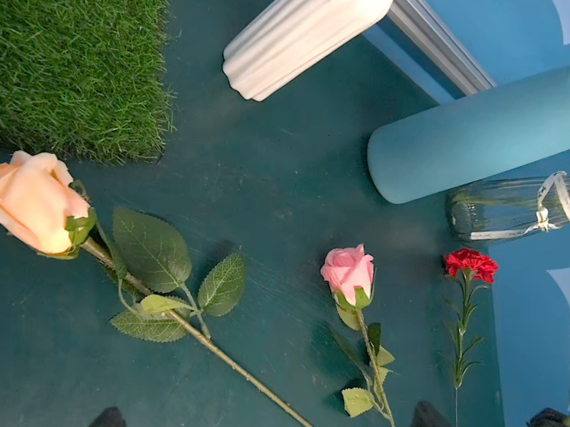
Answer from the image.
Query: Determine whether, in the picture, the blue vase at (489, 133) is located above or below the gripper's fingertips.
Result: Above.
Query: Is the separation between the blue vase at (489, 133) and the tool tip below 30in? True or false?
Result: True.
